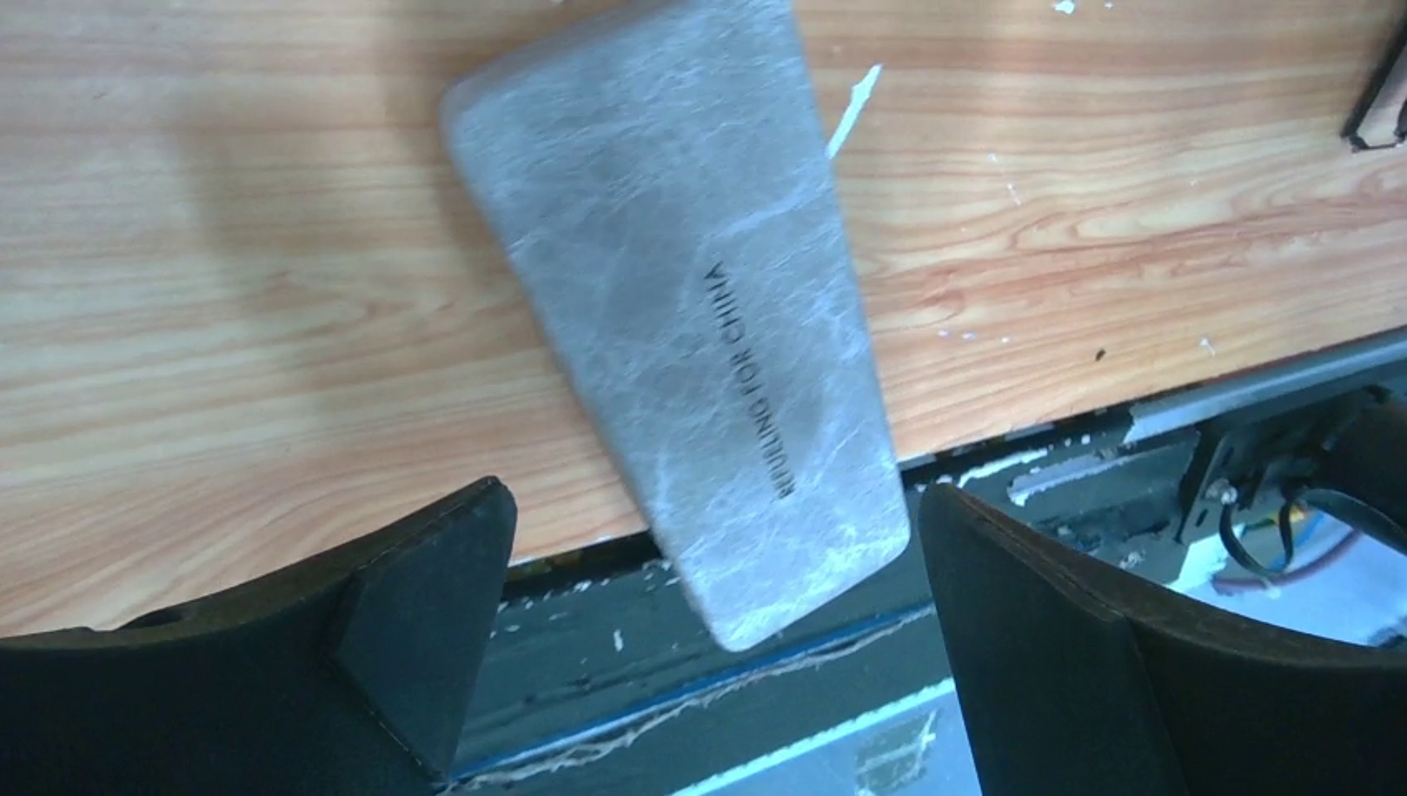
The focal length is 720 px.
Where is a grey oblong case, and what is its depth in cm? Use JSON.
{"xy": [696, 314], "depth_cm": 14.6}
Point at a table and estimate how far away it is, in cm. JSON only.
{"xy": [249, 332], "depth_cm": 14.5}
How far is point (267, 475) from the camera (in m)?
0.16
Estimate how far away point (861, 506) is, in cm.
19.4
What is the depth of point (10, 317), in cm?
12.8
